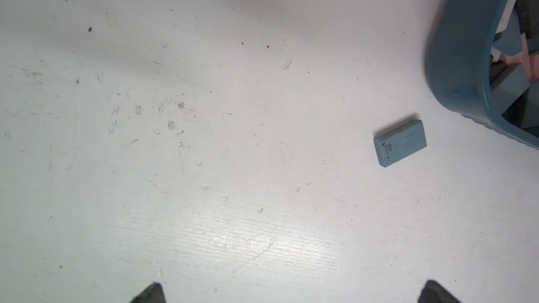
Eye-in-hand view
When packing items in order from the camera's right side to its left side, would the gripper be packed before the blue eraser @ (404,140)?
no
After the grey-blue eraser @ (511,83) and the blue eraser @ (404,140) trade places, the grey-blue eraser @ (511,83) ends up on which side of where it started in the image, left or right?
left
